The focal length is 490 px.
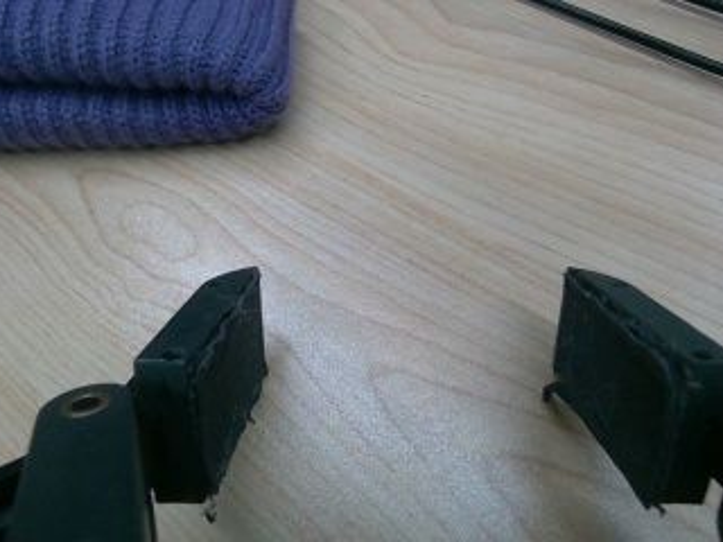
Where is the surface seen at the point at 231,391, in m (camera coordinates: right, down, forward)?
(-0.020, 0.018, 0.075)

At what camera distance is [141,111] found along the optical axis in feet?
0.421

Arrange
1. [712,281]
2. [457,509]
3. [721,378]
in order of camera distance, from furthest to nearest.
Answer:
[712,281]
[457,509]
[721,378]

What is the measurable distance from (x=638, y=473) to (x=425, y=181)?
86 millimetres

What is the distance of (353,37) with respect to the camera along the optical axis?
0.165 meters

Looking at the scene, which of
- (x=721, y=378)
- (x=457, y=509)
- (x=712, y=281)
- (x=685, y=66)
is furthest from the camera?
(x=685, y=66)

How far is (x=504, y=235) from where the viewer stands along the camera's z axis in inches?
4.84

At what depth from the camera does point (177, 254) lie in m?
0.122

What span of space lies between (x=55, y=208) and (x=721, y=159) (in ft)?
0.597

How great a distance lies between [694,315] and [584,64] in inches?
3.50

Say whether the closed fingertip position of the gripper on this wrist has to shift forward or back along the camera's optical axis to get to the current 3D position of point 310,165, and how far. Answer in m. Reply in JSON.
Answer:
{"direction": "forward", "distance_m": 0.024}

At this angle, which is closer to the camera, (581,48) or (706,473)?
(706,473)

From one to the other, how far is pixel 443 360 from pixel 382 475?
0.027m

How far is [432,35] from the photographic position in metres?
0.165

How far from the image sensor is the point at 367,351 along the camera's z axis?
0.108 m

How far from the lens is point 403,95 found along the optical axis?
5.89 inches

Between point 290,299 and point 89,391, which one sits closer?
point 89,391

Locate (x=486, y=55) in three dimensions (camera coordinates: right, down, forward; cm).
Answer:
(4.1, -7.0, 15.9)

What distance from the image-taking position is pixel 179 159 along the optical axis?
0.452 ft

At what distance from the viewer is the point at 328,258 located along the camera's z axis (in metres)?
0.120

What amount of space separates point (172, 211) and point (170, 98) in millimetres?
30

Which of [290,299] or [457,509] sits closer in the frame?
[457,509]

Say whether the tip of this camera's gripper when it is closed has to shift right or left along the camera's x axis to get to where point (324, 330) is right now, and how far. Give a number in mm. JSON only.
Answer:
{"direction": "left", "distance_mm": 19}

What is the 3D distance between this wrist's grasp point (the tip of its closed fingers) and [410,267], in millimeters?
10

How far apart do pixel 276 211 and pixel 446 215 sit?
44 millimetres

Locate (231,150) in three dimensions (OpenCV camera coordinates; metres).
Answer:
(-0.037, -0.034, 0.139)

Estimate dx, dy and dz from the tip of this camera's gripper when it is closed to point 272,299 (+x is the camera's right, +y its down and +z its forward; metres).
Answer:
(-0.032, 0.000, 0.003)
